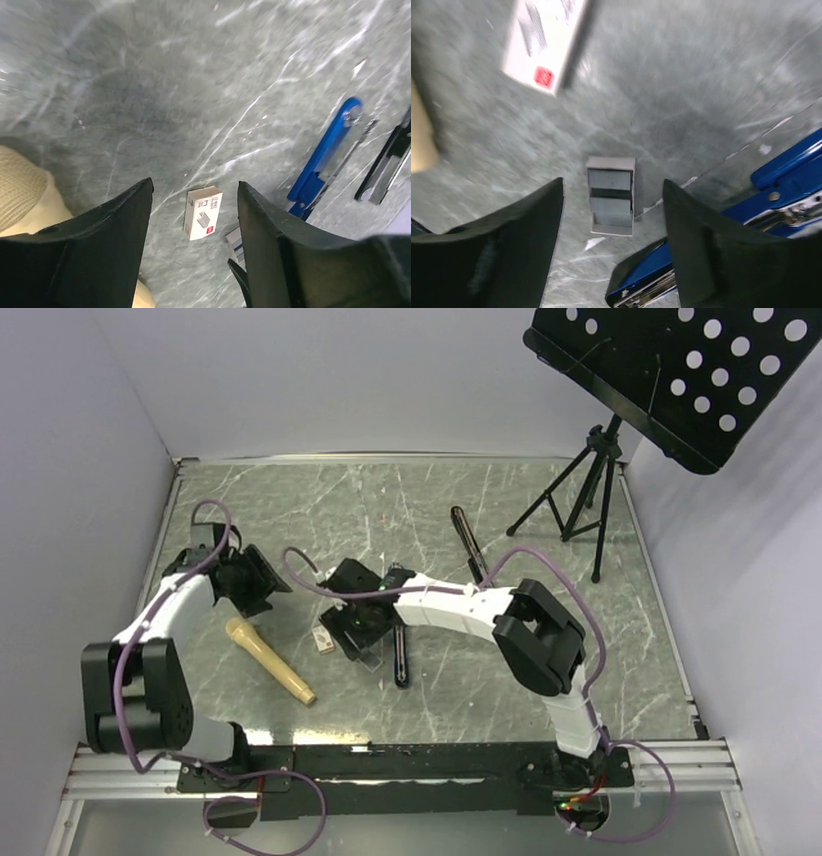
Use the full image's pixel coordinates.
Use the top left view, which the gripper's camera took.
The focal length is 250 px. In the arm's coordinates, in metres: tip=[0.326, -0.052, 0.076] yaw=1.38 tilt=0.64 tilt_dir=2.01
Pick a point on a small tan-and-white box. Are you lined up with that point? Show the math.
Small tan-and-white box: pixel (202, 213)
Spot straight below the gripper: (154, 141)
Gap right in the picture ≈ 0.036 m
Gap up in the picture ≈ -0.082 m
Picture right, in the arm's axes = (cos(yaw), sin(yaw)) = (cos(1.38), sin(1.38)) = (0.190, 0.982)
Picture up, in the arm's axes = (-sin(yaw), cos(yaw)) = (-0.982, 0.190)
Move = gap right · picture right + gap up · picture up = 0.036 · (0.190, 0.982) + (-0.082) · (-0.982, 0.190) = (0.087, 0.020) m
New position = tip + move = (0.326, -0.052) + (0.087, 0.020) = (0.413, -0.032) m
Length of the move = √(0.087² + 0.020²) = 0.089 m
Lined up (within 0.02 m)? 0.089 ≥ 0.02, so no
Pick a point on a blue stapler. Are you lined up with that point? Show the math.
Blue stapler: pixel (324, 157)
Spot straight below the gripper: (154, 141)
Gap right in the picture ≈ 0.214 m
Gap up in the picture ≈ -0.069 m
Picture right, in the arm's axes = (cos(yaw), sin(yaw)) = (cos(1.38), sin(1.38)) = (0.190, 0.982)
Picture up, in the arm's axes = (-sin(yaw), cos(yaw)) = (-0.982, 0.190)
Move = gap right · picture right + gap up · picture up = 0.214 · (0.190, 0.982) + (-0.069) · (-0.982, 0.190) = (0.108, 0.197) m
New position = tip + move = (0.326, -0.052) + (0.108, 0.197) = (0.434, 0.145) m
Length of the move = √(0.108² + 0.197²) = 0.225 m
Lined up (within 0.02 m)? 0.225 ≥ 0.02, so no
